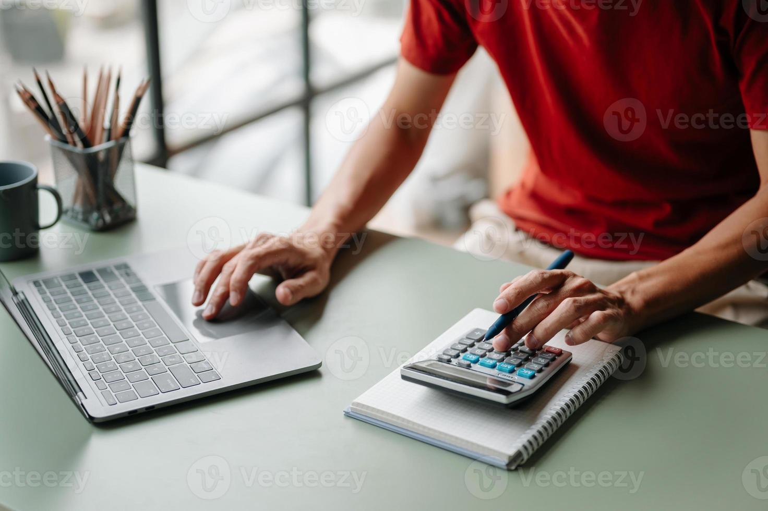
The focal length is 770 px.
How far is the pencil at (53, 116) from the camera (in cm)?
116.9
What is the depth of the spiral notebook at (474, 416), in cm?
74.8
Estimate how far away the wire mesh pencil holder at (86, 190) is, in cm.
120.2
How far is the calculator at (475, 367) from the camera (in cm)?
77.6
